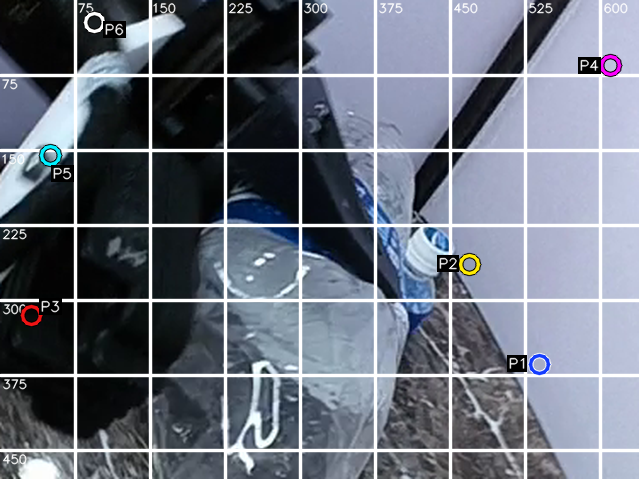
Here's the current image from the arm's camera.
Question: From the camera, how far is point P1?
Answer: 708 millimeters.

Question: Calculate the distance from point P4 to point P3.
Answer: 752 millimeters.

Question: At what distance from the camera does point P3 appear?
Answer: 73 millimeters.

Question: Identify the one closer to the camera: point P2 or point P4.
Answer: Point P4.

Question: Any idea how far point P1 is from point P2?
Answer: 184 millimeters.

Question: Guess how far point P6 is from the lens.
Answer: 136 millimeters.

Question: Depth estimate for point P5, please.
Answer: 84 millimeters.

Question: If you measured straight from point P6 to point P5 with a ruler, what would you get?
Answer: 69 millimeters.

